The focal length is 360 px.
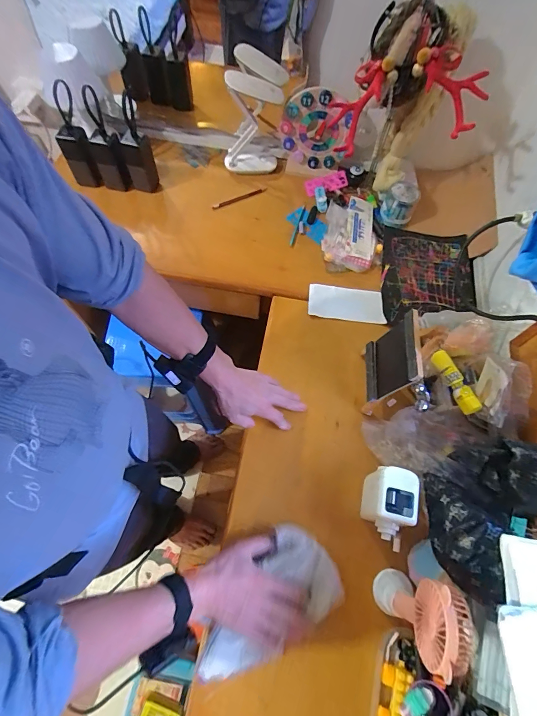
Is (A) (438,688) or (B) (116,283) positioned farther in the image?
(A) (438,688)

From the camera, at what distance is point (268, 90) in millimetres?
825

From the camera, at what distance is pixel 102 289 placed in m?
0.402

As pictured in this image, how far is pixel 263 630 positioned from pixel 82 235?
557mm

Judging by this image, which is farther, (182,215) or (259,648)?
(182,215)

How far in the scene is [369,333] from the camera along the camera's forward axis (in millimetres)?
781

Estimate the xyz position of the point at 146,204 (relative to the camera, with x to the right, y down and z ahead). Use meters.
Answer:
(-0.318, -0.398, 0.939)

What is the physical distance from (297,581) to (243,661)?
0.443ft

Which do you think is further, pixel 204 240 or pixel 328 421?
pixel 204 240

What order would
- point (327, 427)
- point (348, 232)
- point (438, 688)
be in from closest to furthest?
point (438, 688), point (327, 427), point (348, 232)

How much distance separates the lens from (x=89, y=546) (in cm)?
44.4

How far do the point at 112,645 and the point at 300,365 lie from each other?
50.6cm

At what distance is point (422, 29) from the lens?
2.147 ft

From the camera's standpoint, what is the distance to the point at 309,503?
626 mm

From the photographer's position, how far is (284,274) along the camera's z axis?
86.1 cm

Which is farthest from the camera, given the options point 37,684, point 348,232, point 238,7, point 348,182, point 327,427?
point 238,7

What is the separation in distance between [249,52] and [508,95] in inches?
22.55

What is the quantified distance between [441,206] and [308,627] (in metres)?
0.983

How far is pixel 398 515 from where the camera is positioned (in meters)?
0.524

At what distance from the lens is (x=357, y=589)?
1.890 ft

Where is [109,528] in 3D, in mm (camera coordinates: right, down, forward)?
(-217, 233, 493)

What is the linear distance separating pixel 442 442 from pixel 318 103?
0.797 m

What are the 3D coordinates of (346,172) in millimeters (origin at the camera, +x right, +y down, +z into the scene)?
(209, -499, 969)
